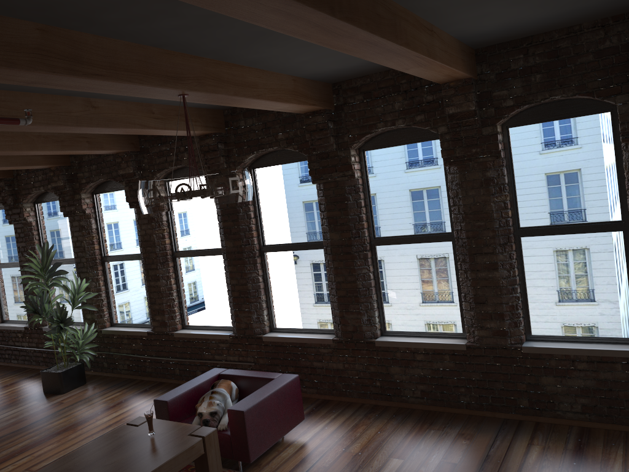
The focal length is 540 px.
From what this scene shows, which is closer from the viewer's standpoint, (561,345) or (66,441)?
(561,345)

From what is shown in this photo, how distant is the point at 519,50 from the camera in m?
4.66

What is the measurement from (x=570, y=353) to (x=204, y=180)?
11.4 ft

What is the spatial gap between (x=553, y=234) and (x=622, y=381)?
133 centimetres

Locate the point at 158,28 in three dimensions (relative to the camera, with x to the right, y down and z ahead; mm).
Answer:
(-920, -1072, 3202)

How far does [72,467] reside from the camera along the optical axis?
13.0 ft

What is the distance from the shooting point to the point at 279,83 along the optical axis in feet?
15.7

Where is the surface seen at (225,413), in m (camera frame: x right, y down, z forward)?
(-0.79, 1.82, 4.87)

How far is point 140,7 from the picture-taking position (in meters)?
2.83

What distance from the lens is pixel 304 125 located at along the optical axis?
5.63 metres

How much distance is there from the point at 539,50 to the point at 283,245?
3.37m

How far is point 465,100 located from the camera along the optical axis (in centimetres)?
476

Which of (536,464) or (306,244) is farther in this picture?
(306,244)

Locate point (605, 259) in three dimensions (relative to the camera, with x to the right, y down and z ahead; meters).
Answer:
(2.50, 0.41, 4.67)

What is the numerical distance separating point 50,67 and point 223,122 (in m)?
3.49

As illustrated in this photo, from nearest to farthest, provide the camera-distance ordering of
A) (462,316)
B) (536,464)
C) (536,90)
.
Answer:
(536,464)
(536,90)
(462,316)

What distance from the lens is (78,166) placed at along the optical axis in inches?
307

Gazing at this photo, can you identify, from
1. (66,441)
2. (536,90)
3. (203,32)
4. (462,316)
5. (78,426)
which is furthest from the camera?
(78,426)

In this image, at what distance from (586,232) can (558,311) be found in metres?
0.76

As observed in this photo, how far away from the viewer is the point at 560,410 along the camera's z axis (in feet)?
15.8

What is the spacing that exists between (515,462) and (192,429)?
2575mm

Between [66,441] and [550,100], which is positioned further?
[66,441]

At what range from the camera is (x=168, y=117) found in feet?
18.4
